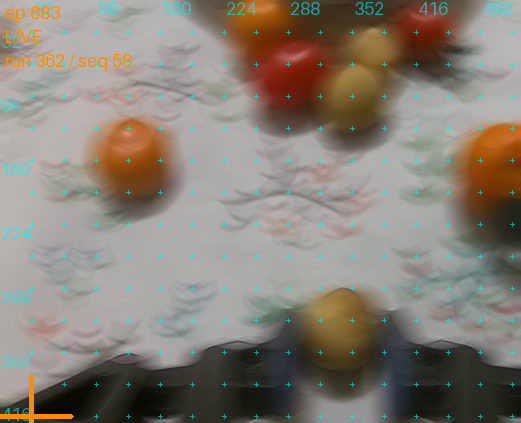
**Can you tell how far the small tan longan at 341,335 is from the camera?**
Looks like 14.0 centimetres.

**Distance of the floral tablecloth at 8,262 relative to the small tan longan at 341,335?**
About 14.8 centimetres.

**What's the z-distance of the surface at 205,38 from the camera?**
Around 25.4 centimetres.

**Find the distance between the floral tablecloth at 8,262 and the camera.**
It's about 20.1 centimetres away.

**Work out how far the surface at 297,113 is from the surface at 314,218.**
~5.4 centimetres

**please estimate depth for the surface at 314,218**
19.6 centimetres.

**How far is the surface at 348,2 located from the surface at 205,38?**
It comes to 8.0 centimetres.

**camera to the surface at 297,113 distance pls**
22.2 centimetres or so.

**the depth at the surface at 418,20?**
Close to 21.2 centimetres.

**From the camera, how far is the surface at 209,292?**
It's about 18.6 centimetres away.

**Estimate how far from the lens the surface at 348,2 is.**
It's about 25.6 centimetres away.

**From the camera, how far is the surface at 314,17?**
The surface at 314,17 sits about 25.3 centimetres away.

